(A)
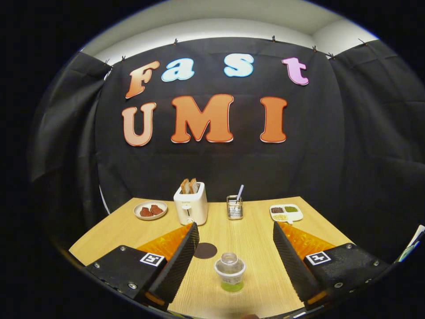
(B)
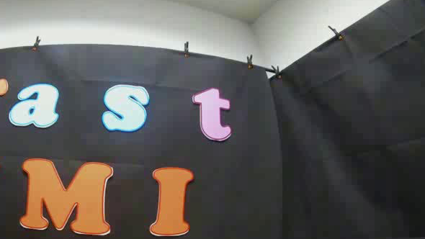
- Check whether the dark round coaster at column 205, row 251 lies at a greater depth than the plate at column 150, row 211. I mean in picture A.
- no
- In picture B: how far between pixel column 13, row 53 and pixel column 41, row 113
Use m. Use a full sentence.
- distance from pixel column 13, row 53 to pixel column 41, row 113 is roughly 0.499 meters
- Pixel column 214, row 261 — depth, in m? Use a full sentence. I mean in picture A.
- The depth of pixel column 214, row 261 is 0.349 meters.
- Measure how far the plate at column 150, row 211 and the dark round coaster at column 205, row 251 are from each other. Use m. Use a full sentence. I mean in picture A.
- The real-world distance between the plate at column 150, row 211 and the dark round coaster at column 205, row 251 is approximately 0.422 meters.
